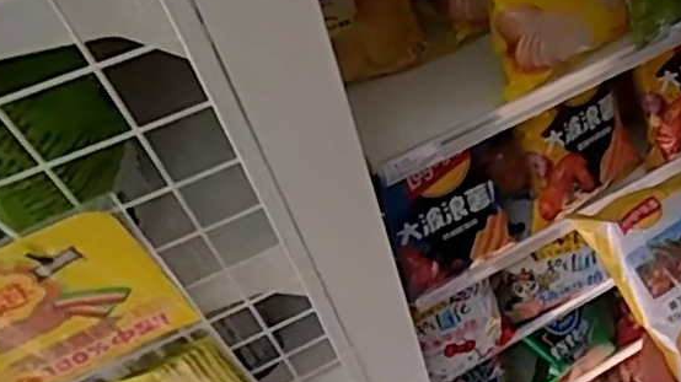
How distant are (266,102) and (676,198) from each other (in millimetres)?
263

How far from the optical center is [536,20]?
0.557 m

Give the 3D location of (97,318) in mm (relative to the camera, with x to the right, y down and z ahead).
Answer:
(-154, 83, 535)

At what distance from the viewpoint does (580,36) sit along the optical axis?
0.605 m

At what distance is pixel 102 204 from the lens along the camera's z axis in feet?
1.524

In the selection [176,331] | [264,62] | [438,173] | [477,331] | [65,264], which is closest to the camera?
[264,62]

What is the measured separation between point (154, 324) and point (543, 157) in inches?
15.18

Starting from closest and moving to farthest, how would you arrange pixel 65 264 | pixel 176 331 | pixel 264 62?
pixel 264 62 < pixel 65 264 < pixel 176 331

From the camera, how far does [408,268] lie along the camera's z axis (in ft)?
2.343

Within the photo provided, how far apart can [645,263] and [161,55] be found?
309 millimetres

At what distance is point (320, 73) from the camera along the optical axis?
0.442m

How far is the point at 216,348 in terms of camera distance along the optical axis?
60.2 cm

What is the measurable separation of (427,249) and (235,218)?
24.5cm

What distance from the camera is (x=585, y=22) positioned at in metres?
0.596

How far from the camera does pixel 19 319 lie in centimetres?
51.0

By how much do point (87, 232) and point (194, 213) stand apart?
0.063 meters

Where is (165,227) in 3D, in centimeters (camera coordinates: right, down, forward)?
(-10.8, 2.2, 50.7)

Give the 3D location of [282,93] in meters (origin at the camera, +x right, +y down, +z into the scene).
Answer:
(-0.032, -0.057, 0.446)

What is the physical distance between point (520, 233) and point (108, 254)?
0.451 m

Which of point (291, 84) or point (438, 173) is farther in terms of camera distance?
point (438, 173)

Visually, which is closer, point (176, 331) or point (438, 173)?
point (176, 331)

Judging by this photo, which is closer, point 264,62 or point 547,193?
point 264,62

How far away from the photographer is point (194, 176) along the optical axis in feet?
1.573
